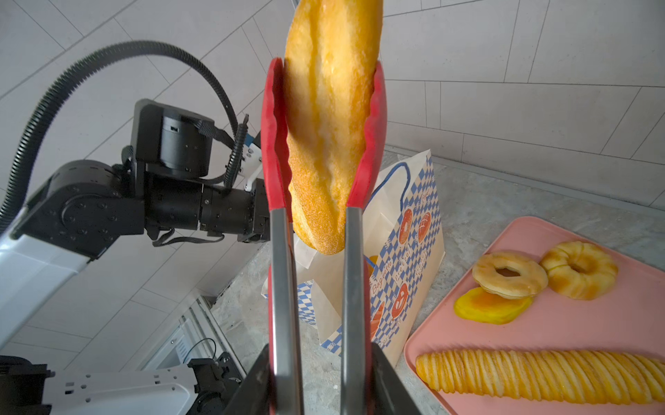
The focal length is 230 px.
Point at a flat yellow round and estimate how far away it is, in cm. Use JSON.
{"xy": [491, 305], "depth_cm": 39.7}
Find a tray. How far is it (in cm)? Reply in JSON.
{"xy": [561, 323], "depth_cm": 38.1}
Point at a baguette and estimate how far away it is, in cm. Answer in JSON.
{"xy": [540, 373], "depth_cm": 34.0}
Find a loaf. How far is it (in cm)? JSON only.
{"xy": [331, 125], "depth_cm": 11.6}
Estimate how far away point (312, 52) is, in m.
0.111
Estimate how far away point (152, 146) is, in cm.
22.2
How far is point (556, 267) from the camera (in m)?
0.388
